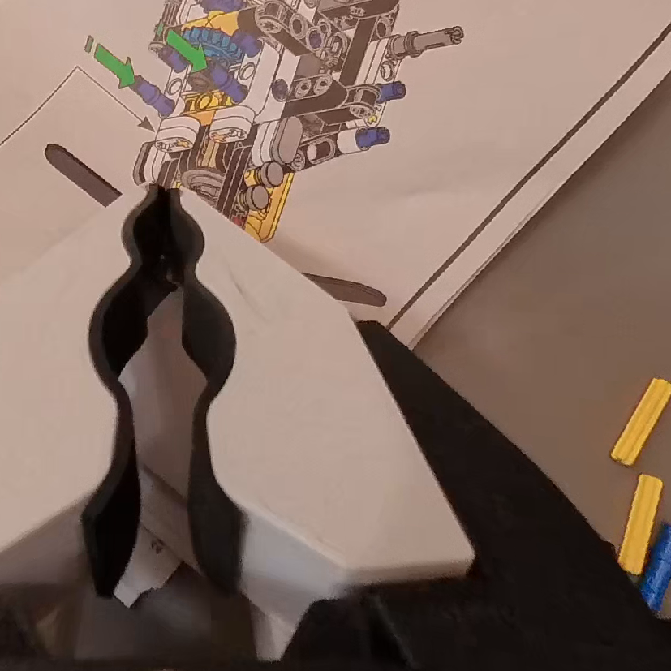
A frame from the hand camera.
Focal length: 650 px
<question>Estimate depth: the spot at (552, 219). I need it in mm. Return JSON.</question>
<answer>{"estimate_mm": 183}</answer>
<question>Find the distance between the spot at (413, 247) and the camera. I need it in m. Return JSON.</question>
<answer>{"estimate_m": 0.158}</answer>
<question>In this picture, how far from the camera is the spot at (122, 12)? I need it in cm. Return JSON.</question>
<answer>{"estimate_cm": 13.2}</answer>
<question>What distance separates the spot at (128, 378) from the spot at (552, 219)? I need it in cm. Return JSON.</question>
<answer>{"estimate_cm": 11.4}</answer>
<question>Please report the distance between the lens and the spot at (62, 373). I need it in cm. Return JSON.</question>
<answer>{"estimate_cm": 8.2}</answer>
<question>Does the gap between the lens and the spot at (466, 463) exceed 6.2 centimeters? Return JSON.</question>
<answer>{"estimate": true}</answer>
